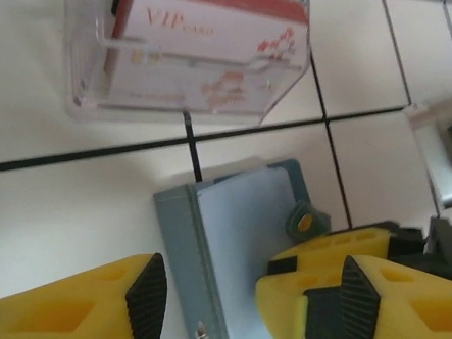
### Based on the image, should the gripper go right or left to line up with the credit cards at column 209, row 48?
Left

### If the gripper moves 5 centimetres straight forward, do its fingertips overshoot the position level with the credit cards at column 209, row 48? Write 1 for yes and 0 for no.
0

